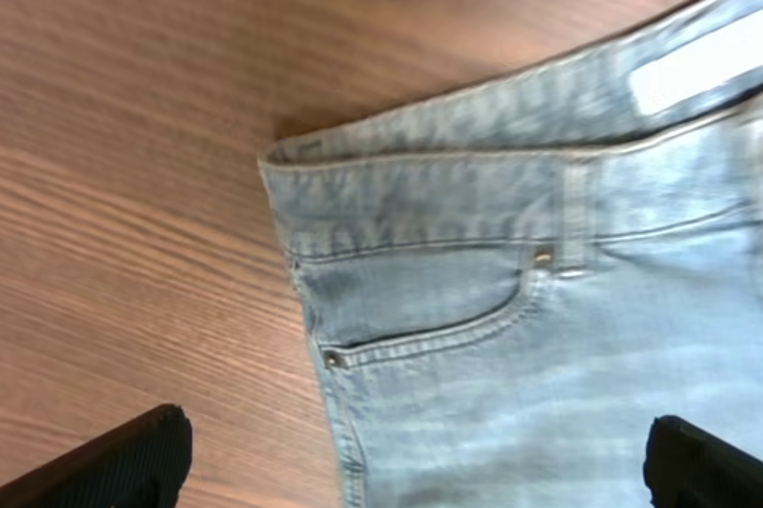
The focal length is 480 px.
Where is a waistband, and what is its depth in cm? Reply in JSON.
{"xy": [533, 158], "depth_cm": 19.4}
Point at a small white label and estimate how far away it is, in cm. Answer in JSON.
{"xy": [753, 42], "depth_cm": 17.0}
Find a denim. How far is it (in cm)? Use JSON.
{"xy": [586, 268], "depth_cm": 21.2}
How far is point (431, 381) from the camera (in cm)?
24.5
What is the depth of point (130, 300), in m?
0.239
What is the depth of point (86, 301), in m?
0.241
